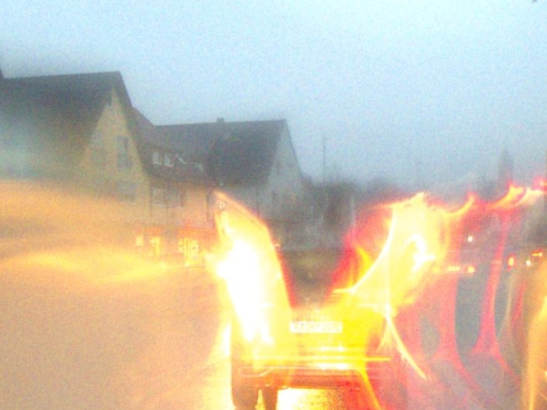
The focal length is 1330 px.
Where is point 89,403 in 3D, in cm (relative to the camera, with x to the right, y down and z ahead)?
(-199, 204, 1434)

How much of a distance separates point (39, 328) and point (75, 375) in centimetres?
705

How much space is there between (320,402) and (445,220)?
24.0 meters

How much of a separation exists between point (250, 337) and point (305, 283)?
724 millimetres

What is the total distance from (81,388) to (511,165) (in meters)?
22.0

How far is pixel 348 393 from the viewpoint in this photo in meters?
12.5

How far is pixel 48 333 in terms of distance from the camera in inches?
932

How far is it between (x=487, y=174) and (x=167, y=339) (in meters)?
24.4

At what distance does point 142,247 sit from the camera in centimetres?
7166

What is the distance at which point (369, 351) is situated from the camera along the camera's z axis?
41.1 feet

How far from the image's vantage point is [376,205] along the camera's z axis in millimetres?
12682

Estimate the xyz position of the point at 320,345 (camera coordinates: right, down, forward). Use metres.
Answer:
(0.45, 1.27, 12.59)

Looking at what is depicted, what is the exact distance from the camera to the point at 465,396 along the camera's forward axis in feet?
48.5

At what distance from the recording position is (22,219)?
3021 inches

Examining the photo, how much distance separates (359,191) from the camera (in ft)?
41.4

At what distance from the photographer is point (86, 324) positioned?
2698 cm

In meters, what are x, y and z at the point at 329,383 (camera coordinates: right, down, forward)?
(0.53, 1.61, 12.52)
